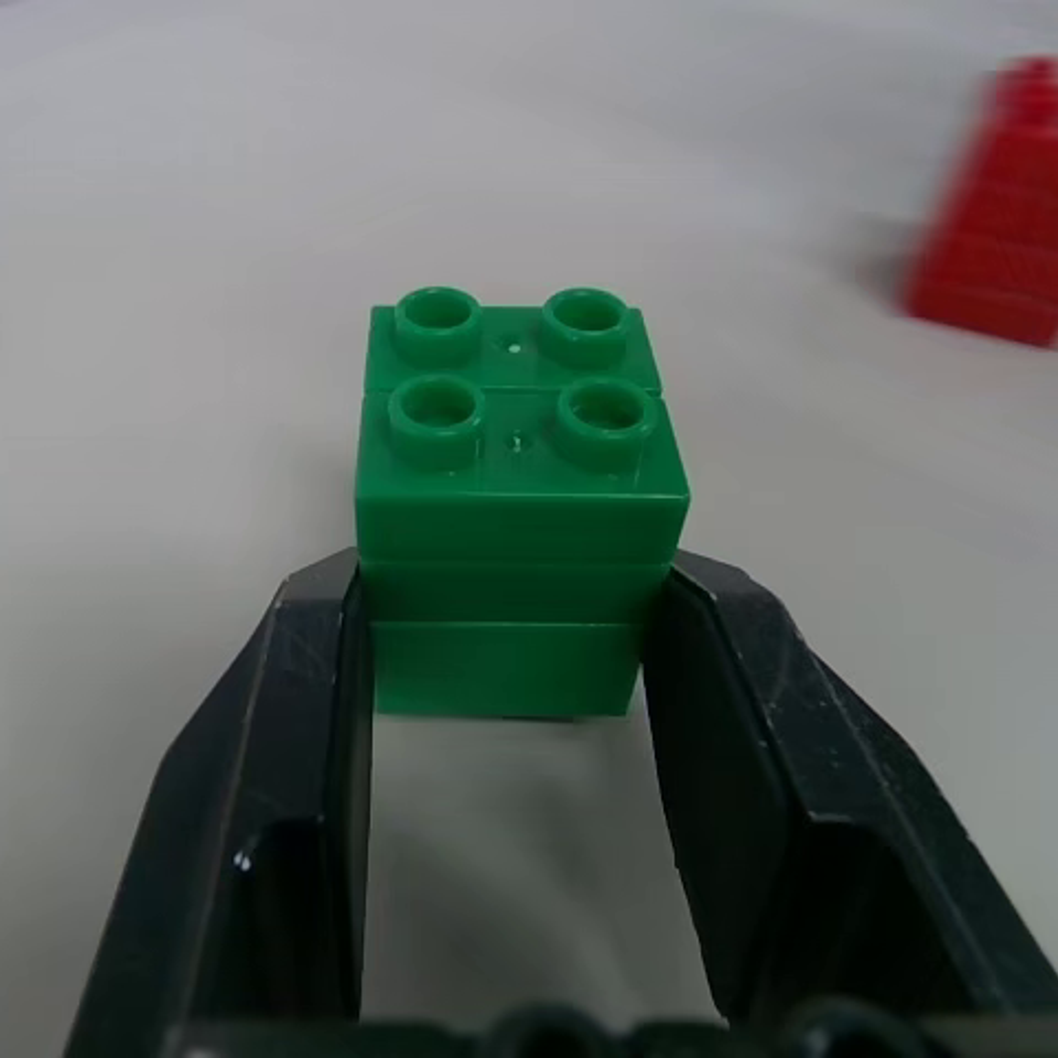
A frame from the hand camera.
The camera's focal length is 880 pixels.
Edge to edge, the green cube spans 3.1 cm.
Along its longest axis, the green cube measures 4.7 cm.
